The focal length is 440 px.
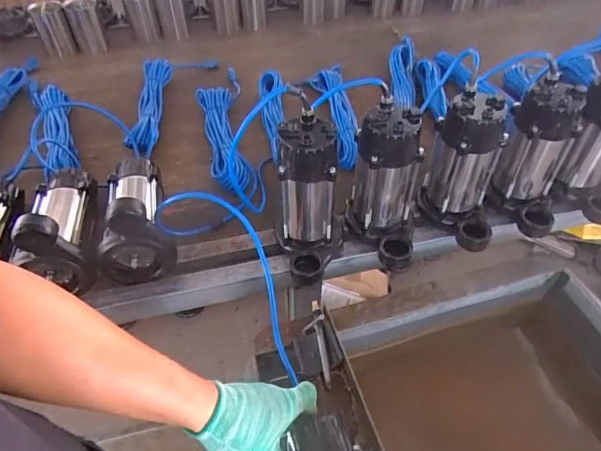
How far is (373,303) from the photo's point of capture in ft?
2.425

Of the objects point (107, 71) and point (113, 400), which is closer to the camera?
point (113, 400)

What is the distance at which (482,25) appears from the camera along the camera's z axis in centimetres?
132.2

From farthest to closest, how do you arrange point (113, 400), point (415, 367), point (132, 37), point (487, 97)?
1. point (132, 37)
2. point (415, 367)
3. point (487, 97)
4. point (113, 400)

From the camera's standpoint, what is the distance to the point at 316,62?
4.409 feet

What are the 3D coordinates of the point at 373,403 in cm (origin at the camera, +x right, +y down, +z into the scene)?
(12.2, 29.9, 74.5)

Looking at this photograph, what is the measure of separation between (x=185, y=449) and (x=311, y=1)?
141.2 cm

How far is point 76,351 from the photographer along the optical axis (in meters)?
0.375

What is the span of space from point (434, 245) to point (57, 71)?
43.20 inches

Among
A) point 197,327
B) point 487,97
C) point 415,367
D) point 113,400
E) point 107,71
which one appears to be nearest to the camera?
point 113,400

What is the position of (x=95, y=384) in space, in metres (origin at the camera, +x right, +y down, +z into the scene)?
(-0.179, 0.139, 0.385)

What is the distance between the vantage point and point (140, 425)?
1.178m

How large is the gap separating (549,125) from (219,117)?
2.243ft

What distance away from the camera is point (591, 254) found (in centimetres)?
163.1

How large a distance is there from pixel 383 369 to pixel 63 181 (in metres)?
0.670

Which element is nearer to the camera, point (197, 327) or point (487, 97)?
point (487, 97)

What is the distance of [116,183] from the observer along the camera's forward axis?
78.6 centimetres

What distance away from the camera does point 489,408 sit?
754mm

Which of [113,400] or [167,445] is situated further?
[167,445]

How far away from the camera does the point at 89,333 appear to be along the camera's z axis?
1.268ft

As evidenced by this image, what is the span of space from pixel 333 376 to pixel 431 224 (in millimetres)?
337

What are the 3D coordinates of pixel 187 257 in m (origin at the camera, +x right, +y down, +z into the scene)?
(-0.203, 0.058, 0.782)

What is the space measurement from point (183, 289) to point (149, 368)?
0.319m
